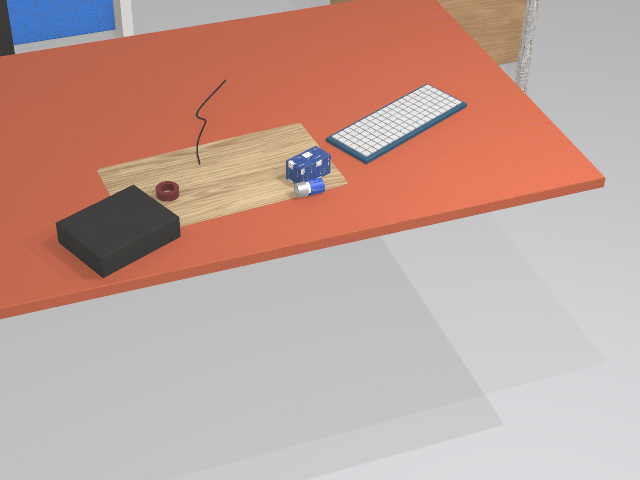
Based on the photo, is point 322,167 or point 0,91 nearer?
point 322,167

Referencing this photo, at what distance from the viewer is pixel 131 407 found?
11.084 ft

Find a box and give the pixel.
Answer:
[118, 230]

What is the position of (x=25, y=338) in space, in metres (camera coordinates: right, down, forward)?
(-0.891, 0.298, 3.592)

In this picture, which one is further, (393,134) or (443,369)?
(443,369)

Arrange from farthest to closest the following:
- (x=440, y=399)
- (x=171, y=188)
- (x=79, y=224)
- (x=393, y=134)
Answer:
1. (x=440, y=399)
2. (x=393, y=134)
3. (x=171, y=188)
4. (x=79, y=224)

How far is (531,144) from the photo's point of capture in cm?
278.7

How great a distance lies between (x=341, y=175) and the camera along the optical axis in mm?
2673

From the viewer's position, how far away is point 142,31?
200.71 inches

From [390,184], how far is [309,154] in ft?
0.633

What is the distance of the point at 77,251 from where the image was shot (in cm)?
241.4

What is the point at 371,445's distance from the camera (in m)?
3.283

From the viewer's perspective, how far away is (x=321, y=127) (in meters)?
2.827

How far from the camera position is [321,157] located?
263.8 centimetres

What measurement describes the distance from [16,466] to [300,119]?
1.236 m

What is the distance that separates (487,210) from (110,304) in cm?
152.9

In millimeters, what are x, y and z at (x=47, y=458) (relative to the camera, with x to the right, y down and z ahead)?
(-740, 594, 3225)

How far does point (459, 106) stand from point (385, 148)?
265mm
